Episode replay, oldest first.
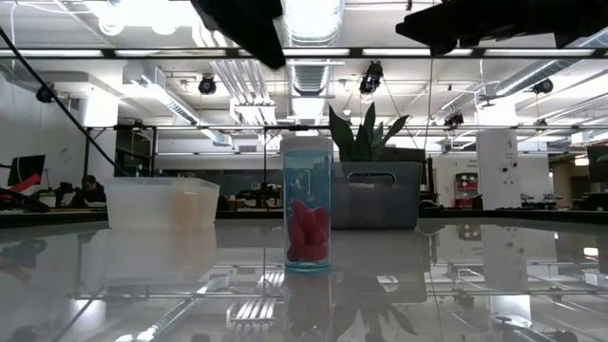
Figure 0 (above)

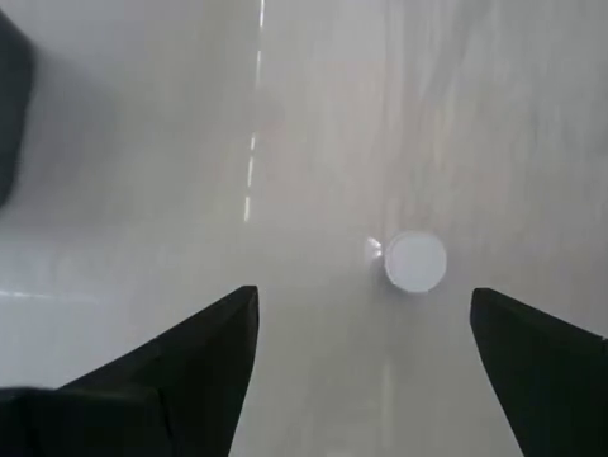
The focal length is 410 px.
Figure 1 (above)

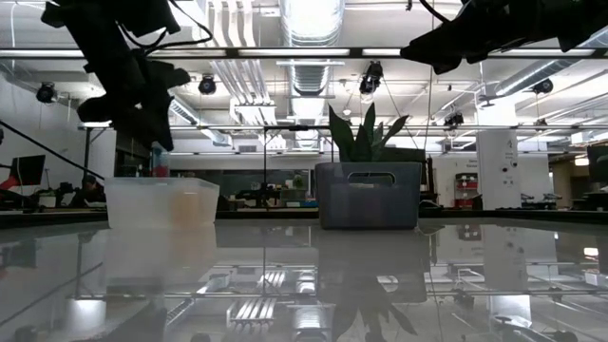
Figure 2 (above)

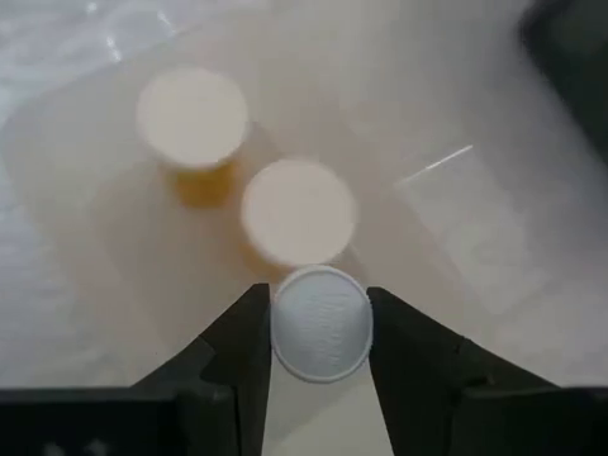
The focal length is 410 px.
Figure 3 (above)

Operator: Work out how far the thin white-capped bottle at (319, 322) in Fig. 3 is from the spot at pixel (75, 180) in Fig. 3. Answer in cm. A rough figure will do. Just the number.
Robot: 19
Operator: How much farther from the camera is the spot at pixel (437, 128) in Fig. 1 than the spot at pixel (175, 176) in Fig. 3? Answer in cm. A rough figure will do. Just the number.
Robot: 6
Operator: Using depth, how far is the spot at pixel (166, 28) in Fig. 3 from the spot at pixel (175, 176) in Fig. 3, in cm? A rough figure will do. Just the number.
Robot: 13
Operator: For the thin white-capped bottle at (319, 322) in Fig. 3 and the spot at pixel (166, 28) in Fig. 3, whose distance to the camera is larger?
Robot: spot at pixel (166, 28) in Fig. 3
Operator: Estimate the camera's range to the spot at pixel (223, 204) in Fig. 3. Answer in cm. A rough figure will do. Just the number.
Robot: 24
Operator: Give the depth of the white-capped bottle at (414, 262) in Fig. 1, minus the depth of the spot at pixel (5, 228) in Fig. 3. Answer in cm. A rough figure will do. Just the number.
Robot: -3
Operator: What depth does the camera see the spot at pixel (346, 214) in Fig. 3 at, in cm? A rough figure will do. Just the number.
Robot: 19
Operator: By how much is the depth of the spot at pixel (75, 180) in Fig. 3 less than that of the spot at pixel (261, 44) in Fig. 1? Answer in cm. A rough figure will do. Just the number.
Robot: 4
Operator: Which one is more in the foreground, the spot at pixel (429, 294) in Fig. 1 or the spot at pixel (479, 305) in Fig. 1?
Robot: spot at pixel (479, 305) in Fig. 1
